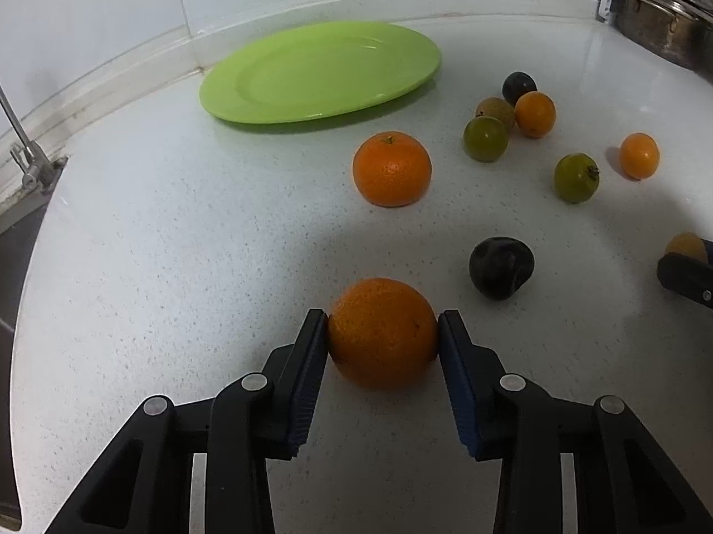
Operator: To blur out the dark plum for privacy, which half of the image should I blur, left or right? Return JSON.
Robot: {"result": "right"}
Operator: Rotate this picture by 180°. Which side is the large orange near (381, 327) on relative to the dark plum, right or left? Return JSON.
Robot: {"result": "right"}
